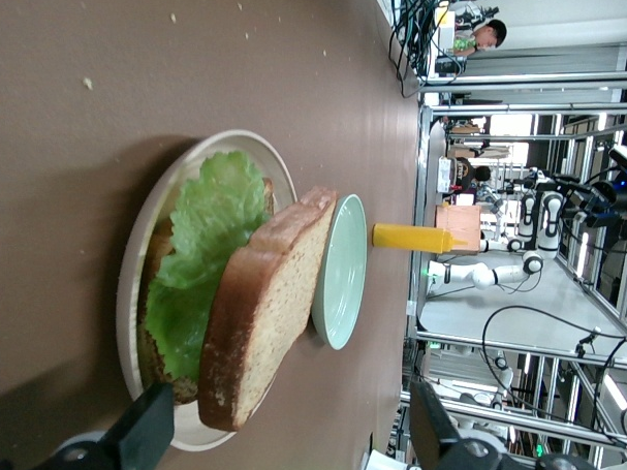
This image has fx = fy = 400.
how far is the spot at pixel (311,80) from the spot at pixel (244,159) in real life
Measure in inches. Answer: 9.8
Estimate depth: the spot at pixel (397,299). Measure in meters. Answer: 1.272
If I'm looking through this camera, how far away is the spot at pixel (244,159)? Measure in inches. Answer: 8.6
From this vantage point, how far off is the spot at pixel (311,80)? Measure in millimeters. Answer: 429
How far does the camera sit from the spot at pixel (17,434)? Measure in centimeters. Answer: 15.8
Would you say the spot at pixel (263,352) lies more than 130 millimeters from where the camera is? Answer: Yes
